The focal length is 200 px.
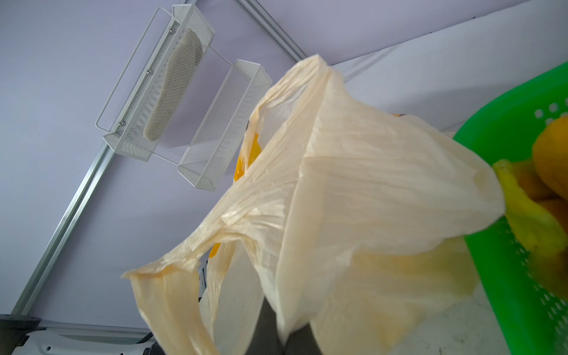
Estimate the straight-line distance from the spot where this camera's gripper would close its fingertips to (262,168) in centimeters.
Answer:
5.2

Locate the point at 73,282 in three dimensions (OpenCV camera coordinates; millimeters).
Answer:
(-570, 286, 546)

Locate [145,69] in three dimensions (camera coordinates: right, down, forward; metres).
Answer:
(-0.341, -0.243, 0.504)

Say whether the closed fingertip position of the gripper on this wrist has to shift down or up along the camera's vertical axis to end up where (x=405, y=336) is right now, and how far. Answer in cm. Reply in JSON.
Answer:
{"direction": "down", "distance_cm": 11.7}

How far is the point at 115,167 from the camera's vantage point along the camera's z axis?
53.2 centimetres

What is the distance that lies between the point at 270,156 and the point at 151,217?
0.646 meters

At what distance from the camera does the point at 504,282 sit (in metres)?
0.119

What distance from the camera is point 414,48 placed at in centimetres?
37.6

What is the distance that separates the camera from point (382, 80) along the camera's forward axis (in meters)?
0.409

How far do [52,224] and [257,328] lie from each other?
0.718 meters

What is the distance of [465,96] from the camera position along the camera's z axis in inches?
10.68

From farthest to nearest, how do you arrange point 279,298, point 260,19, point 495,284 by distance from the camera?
point 260,19, point 495,284, point 279,298

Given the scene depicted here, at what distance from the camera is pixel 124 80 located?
0.497 meters

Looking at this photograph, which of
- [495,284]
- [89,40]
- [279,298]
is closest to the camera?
[279,298]

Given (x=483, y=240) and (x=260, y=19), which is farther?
(x=260, y=19)

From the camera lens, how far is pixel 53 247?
1.643 feet

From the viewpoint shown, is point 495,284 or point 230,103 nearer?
point 495,284

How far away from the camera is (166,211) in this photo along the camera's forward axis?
24.13 inches

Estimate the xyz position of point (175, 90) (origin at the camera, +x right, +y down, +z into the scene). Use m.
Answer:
(-0.232, -0.167, 0.441)

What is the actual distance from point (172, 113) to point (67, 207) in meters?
0.365

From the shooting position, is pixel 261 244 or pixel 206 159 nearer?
pixel 261 244

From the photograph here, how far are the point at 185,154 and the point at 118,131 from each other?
0.527 feet

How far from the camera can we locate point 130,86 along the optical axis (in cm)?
50.3

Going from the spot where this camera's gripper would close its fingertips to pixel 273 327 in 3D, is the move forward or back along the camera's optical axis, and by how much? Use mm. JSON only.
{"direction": "back", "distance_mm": 31}

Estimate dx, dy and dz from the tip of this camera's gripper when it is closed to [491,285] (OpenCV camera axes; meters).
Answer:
(0.131, 0.015, 0.028)

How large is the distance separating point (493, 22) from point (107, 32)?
2.440ft

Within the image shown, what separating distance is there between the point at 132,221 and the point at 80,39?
1.436 ft
